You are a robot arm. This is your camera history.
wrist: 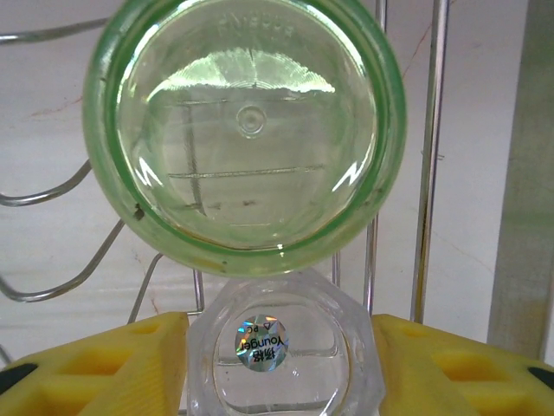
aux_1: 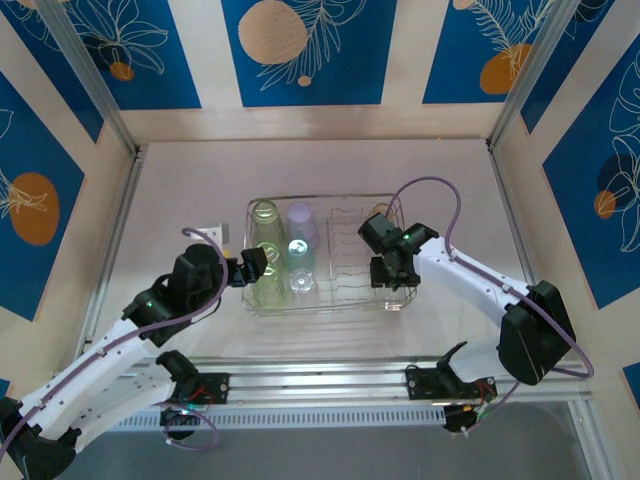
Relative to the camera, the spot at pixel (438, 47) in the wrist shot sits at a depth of 15.8 centimetres.
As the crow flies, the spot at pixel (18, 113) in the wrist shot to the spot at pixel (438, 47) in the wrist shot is 19.6 centimetres.
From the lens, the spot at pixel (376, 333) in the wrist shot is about 8.7 centimetres away.
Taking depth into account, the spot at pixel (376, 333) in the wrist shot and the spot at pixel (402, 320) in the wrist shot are 0.7 centimetres apart.
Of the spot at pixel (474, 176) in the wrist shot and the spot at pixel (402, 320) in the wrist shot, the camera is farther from the spot at pixel (474, 176) in the wrist shot.
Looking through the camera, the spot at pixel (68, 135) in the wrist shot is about 15.7 centimetres away.
